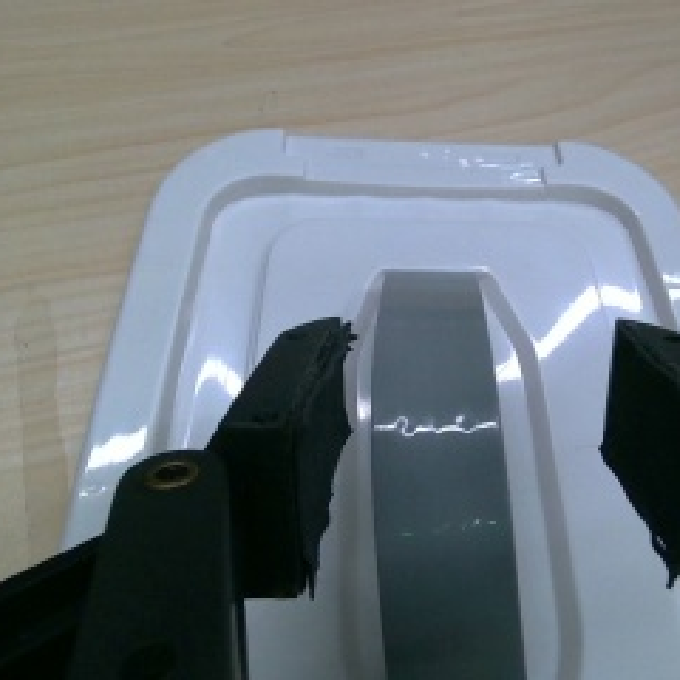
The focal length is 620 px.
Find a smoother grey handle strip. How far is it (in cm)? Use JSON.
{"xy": [443, 497], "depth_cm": 10.8}
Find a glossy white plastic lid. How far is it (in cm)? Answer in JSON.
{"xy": [293, 216], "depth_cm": 19.4}
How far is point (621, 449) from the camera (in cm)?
10.1
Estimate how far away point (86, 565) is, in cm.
6.7
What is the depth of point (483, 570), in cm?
10.5
